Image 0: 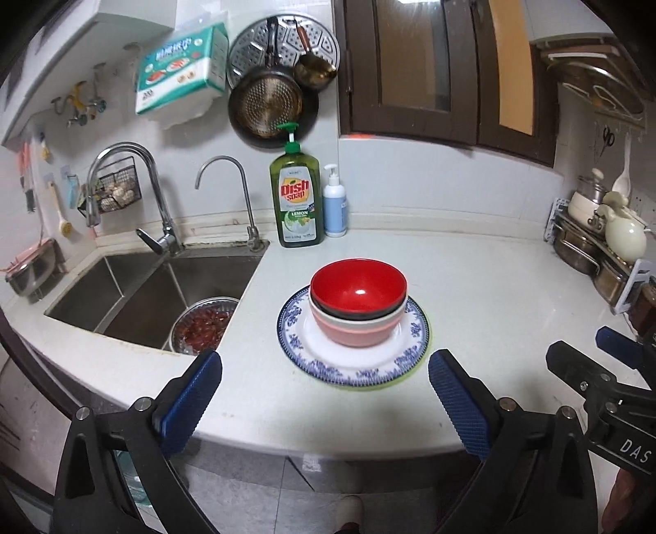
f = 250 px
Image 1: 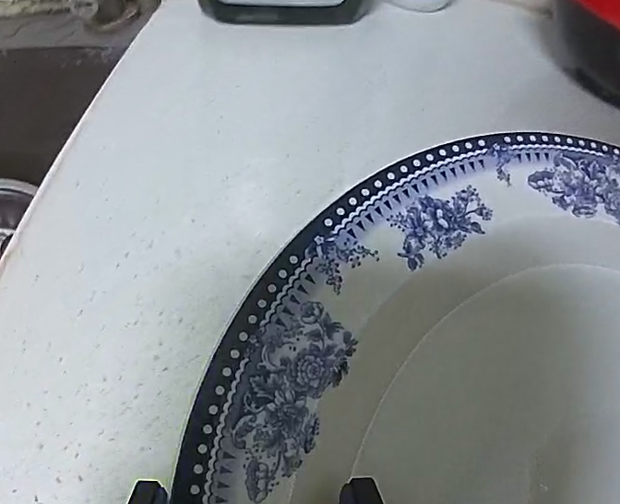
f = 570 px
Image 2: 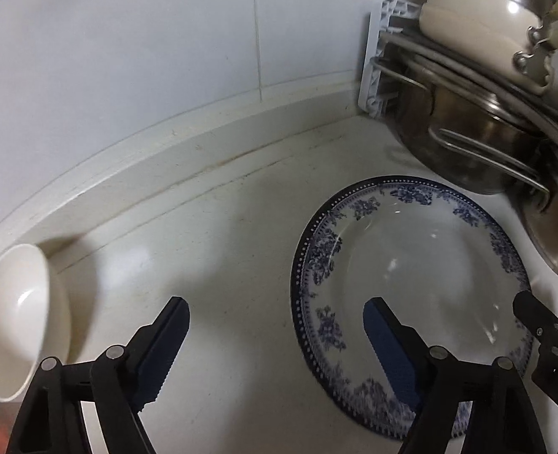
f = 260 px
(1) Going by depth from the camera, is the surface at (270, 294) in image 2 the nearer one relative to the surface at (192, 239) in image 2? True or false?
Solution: True.
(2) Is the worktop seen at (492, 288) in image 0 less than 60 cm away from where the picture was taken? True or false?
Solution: True.
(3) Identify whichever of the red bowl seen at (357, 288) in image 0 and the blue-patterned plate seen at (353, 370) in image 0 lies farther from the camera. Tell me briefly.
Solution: That would be the red bowl.
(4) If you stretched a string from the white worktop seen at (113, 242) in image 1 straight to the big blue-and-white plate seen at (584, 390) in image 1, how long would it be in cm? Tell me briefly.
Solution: Straight line: 18.2 cm.
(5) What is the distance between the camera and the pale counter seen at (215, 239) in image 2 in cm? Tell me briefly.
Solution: Somewhere near 20.1 cm.
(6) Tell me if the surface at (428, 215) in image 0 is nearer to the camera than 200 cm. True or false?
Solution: True.
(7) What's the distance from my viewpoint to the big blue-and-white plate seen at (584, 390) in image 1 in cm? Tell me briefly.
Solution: The depth is 14.0 cm.
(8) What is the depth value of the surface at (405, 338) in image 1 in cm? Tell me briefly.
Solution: About 13.6 cm from the camera.
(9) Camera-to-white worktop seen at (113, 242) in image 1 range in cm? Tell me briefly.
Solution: Somewhere near 22.5 cm.
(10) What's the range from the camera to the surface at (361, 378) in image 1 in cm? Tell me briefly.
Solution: Roughly 13.0 cm.
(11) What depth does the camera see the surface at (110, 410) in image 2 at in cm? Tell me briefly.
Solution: It's 4.4 cm away.
